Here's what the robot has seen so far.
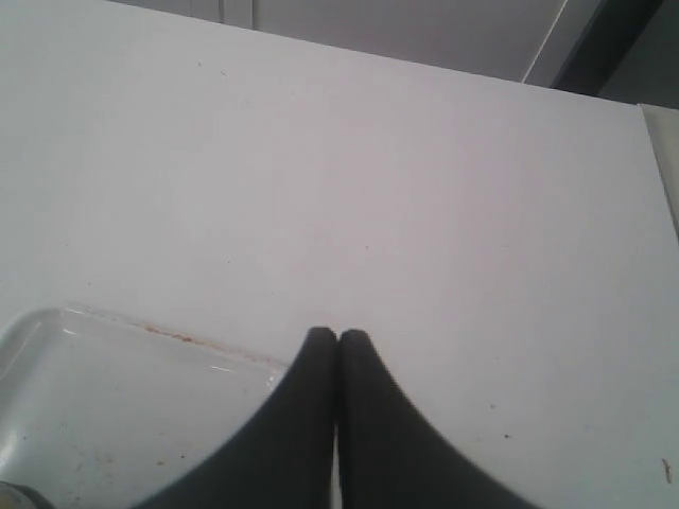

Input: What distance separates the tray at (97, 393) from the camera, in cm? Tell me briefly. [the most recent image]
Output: The depth is 32.0cm.
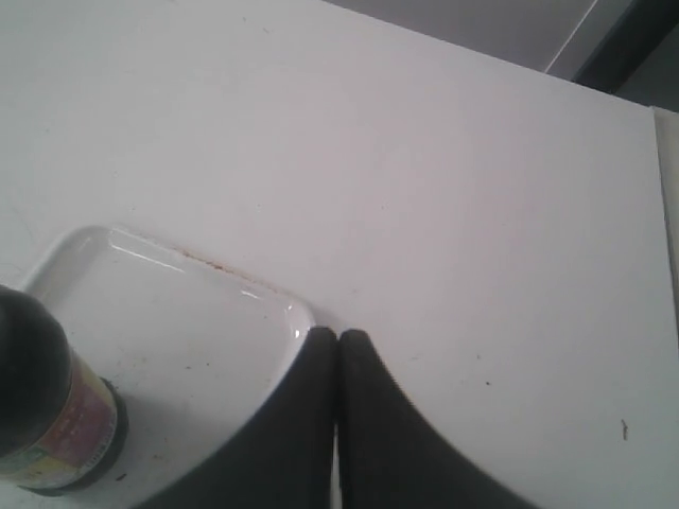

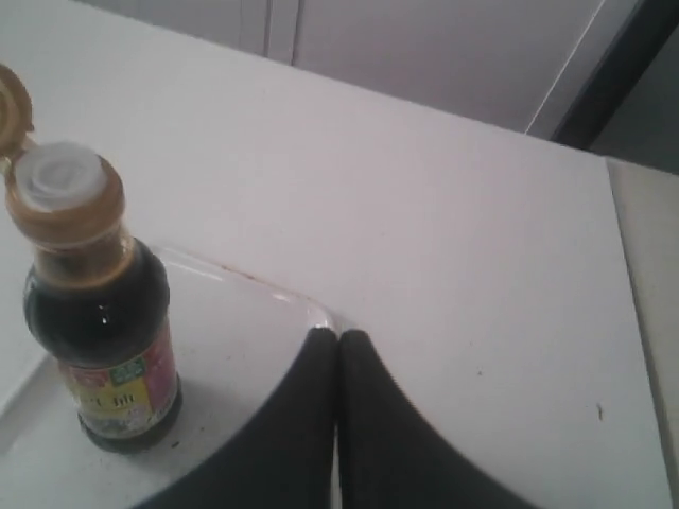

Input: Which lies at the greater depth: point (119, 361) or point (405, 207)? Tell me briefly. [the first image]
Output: Point (405, 207), it's more distant.
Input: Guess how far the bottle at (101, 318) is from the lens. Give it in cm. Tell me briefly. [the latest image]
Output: Maybe 24.2cm.
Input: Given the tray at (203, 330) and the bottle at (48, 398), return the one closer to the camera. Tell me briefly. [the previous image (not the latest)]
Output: The bottle, I think.
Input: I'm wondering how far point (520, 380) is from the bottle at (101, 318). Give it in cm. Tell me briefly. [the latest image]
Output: roughly 34.2cm
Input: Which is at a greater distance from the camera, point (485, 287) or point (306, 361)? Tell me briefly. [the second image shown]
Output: Probably point (485, 287).
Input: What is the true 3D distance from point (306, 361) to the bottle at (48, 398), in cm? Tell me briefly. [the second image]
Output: They're about 14.4cm apart.
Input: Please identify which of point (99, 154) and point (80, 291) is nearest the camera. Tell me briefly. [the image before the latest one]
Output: Point (80, 291), by the look of it.
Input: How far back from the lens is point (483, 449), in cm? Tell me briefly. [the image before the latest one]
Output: The depth is 35.3cm.
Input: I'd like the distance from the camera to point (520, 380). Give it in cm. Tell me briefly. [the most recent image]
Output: Somewhere near 44.4cm.
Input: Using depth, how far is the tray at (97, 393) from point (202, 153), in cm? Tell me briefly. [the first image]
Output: Just about 20.5cm.
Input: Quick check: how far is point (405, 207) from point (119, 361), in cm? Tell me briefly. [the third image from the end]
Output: Close to 23.8cm.
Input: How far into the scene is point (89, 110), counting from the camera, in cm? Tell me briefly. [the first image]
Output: It's about 45.4cm away.
